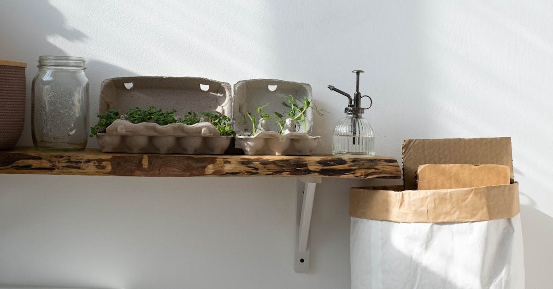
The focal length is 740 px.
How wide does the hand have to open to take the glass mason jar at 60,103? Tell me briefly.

10 centimeters wide.

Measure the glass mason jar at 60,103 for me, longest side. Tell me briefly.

My estimate is 17 centimeters.

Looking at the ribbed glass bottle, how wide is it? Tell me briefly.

About 8 centimeters across.

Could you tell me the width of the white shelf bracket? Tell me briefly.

3 centimeters or so.

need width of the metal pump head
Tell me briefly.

I'd say 7 centimeters.

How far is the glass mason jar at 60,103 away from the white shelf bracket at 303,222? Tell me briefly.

About 49 centimeters, straight-line.

